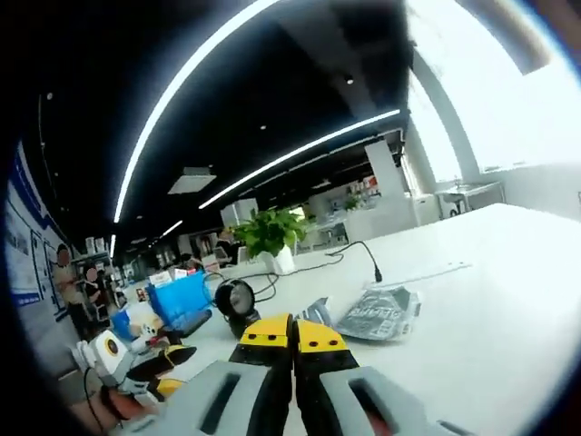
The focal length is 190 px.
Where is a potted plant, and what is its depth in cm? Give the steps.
Location: (273, 231)
Edges: (237, 227), (293, 245)
Size in pixels = sqrt((293 - 237)**2 + (245 - 227)**2) = 59 px
Physical size ~ 27.4 cm
Depth = focal length * physical size / size in pixels = 190 * 27.4 / 59 = 88.2 cm
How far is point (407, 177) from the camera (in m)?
5.219
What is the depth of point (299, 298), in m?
0.534
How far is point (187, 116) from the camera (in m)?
1.975
